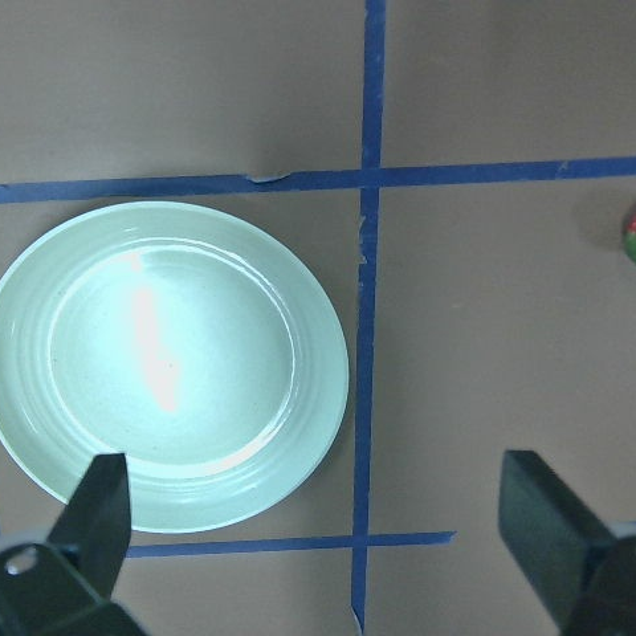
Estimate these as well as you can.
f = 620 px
how much further forward from the gripper tips to the plate at x=157, y=331
About 18.3 centimeters.
In this wrist-cam shot, is the plate at x=157, y=331 on the left or the right side of the fingers?
Left.
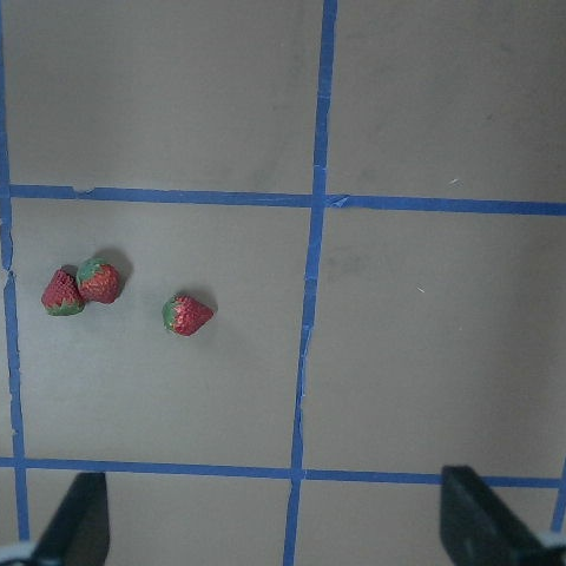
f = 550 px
how much further forward from the gripper tips to the strawberry at x=184, y=315
About 25.8 centimeters.
In this wrist-cam shot, is the strawberry at x=184, y=315 on the left or the right side of the fingers?
Left.
